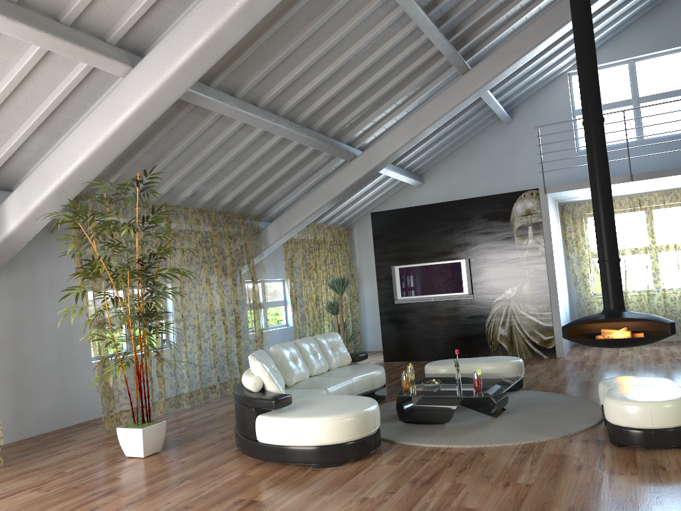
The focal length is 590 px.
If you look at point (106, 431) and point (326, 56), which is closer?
point (326, 56)

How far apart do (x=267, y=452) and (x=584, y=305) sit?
12176 millimetres

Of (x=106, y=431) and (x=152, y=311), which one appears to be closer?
(x=152, y=311)

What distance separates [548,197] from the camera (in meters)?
9.11

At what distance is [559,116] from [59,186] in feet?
28.1

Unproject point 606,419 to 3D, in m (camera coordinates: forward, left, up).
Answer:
(4.81, -2.17, -1.34)

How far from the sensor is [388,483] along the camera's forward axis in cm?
390

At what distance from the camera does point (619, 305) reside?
6.64 metres

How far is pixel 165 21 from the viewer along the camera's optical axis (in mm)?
4912

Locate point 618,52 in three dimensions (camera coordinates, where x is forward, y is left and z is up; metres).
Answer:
(10.16, -4.78, 3.50)

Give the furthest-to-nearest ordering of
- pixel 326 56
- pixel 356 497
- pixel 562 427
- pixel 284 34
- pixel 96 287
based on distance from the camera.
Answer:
1. pixel 96 287
2. pixel 326 56
3. pixel 284 34
4. pixel 562 427
5. pixel 356 497

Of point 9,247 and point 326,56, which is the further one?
point 326,56

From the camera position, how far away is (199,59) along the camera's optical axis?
4639 mm

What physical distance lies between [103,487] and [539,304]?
681 centimetres

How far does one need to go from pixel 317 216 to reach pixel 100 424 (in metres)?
4.29

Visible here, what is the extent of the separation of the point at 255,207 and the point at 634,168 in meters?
6.41

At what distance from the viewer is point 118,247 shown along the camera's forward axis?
5098 millimetres

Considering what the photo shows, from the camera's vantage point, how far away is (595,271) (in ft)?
48.3

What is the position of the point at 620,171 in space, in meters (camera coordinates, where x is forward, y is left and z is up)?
(10.12, -4.80, 1.44)

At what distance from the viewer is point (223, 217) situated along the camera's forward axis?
12124 millimetres

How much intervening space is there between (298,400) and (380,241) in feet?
17.9

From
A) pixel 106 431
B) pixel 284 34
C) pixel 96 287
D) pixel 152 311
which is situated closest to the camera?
pixel 152 311

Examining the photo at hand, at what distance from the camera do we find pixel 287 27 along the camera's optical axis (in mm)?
5755
